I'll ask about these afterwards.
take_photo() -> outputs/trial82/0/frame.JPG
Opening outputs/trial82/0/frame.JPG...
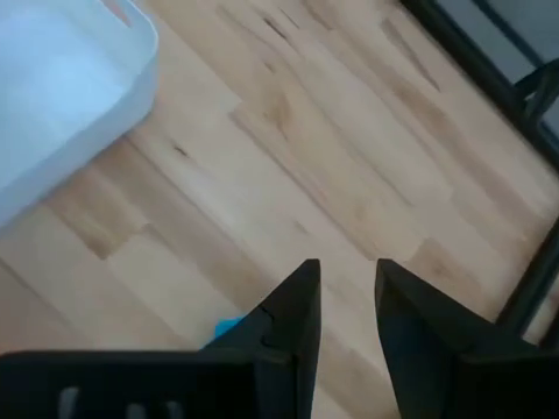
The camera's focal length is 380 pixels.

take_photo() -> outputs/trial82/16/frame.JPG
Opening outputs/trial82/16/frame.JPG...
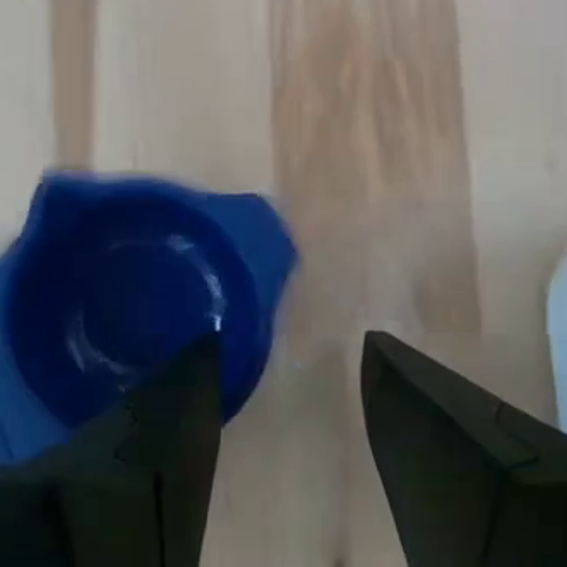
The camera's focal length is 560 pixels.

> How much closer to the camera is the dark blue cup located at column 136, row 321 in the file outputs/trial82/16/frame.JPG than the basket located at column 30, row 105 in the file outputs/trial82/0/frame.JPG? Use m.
0.18m
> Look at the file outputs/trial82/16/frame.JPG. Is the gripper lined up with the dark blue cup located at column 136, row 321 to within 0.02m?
no
